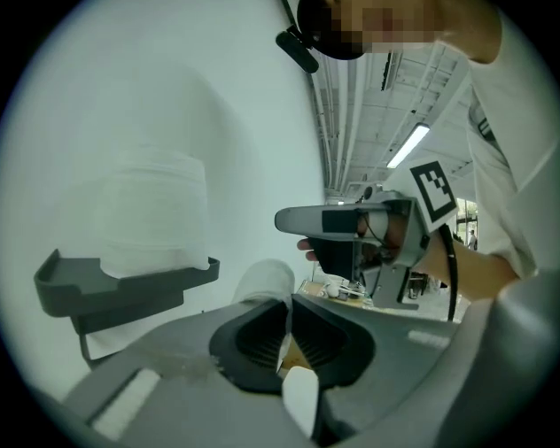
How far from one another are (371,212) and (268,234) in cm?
40.4

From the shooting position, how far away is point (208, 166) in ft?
0.700

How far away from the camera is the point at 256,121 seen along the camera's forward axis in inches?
12.67

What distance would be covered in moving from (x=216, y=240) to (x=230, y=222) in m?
0.053

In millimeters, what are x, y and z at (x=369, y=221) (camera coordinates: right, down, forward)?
(74, -2, 98)

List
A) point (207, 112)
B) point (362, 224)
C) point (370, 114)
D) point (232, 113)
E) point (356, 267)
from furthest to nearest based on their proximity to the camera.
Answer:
point (370, 114)
point (232, 113)
point (207, 112)
point (356, 267)
point (362, 224)

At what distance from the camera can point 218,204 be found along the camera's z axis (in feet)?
0.817

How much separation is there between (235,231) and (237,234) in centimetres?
1.3

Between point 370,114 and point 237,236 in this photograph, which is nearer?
point 237,236

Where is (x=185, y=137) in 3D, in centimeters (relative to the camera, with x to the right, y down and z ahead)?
(-14.5, -13.2, 16.0)

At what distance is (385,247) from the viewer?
4.17 inches

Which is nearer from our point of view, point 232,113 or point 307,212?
point 307,212

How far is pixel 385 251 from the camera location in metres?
0.108

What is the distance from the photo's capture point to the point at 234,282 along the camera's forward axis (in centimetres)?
31.6

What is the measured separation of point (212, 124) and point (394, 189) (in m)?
0.297

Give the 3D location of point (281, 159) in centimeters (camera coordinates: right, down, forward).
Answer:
(0.5, -26.6, 52.1)

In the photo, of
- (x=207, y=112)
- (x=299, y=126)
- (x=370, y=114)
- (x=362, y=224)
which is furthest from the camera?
(x=370, y=114)

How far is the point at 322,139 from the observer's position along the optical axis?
63.16 inches

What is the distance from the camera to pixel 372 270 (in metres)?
0.115

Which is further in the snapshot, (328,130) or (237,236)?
(328,130)

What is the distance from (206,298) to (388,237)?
12.35 inches

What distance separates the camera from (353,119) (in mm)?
1134

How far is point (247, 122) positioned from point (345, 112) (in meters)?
1.449
